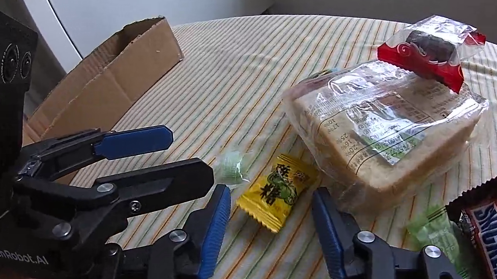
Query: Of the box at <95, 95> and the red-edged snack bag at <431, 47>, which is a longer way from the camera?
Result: the box
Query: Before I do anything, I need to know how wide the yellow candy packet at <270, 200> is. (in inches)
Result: 0.9 inches
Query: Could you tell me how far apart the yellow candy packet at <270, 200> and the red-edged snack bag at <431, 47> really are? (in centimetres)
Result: 12.0 centimetres
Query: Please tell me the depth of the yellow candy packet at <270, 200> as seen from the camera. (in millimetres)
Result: 120 millimetres
